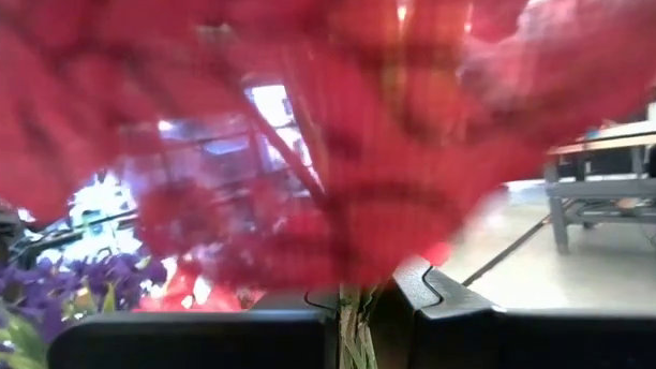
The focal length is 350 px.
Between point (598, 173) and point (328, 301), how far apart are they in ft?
10.136

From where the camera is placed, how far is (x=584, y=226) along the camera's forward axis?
2913mm

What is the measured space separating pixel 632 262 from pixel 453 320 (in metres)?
2.967

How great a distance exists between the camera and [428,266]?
0.076m

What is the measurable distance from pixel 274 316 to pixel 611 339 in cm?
3.4

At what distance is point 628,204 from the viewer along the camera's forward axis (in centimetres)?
242.3

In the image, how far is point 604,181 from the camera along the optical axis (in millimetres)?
2370

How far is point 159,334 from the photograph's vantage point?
0.034 m

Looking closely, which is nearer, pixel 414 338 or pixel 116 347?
pixel 116 347

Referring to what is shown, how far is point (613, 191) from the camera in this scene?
2326 millimetres

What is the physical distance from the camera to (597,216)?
2.534m

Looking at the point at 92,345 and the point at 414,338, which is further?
the point at 414,338

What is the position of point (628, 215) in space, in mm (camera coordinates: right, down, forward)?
(2074, 211, 2402)

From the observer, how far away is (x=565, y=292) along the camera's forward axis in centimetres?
208.3

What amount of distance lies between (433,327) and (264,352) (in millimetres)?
28

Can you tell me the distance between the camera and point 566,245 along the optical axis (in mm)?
2681

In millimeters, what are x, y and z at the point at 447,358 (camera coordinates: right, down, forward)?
(16, 24, 47)

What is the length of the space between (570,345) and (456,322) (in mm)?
13

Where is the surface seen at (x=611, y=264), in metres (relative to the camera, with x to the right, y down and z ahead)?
(1.848, 0.521, 2.271)
